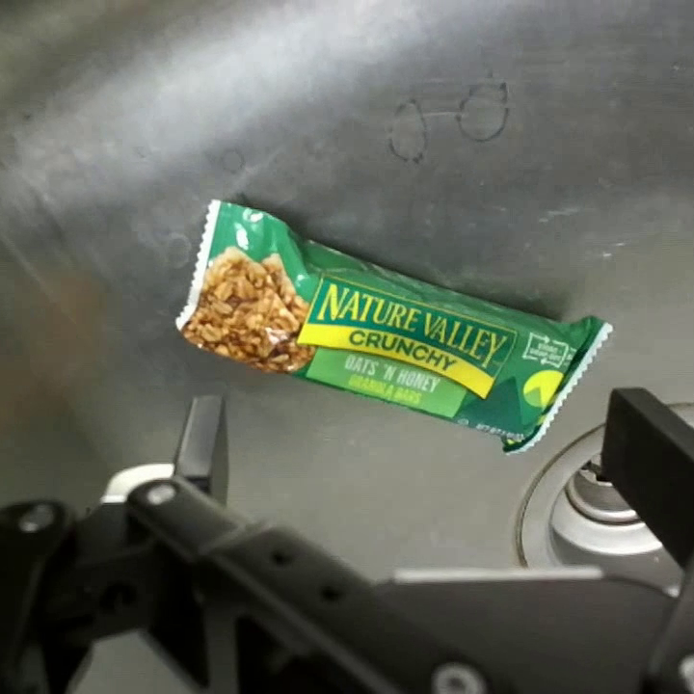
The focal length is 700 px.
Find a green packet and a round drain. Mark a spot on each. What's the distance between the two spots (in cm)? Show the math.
Green packet: at (296, 309), depth ≈ 22.0 cm
Round drain: at (582, 528), depth ≈ 30.9 cm
Difference in the image plane ≈ 15.7 cm
Depth difference = 30.9 − 22.0 = 8.9 cm
Straight-line distance = √(difference in the image plane² + depth difference²) = √(15.7² + 8.9²) = 18.0 cm
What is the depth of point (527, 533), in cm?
29.3
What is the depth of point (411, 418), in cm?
26.5
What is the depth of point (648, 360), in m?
0.253
